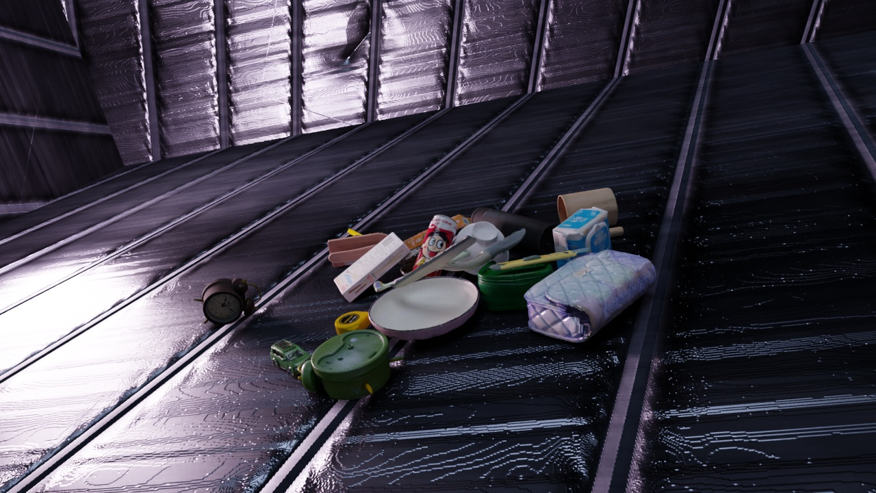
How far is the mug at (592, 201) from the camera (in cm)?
128.0
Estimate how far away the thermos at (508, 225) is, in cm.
130.2
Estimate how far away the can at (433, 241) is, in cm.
120.5
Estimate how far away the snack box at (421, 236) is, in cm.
129.9
